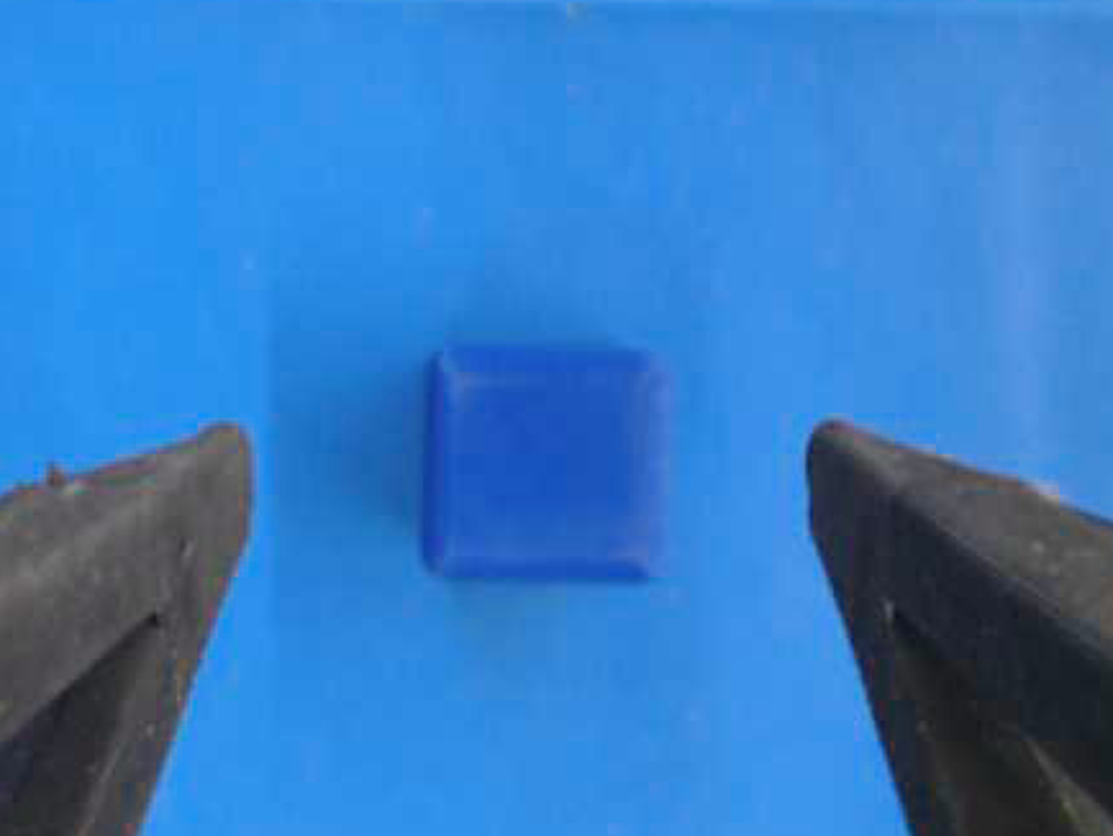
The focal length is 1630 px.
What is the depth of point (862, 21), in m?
0.301
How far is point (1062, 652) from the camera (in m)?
0.101
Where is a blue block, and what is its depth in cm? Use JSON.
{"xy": [550, 460], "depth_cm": 26.3}
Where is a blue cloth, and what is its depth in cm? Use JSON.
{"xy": [1039, 183], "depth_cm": 30.3}
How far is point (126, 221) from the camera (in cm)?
29.8
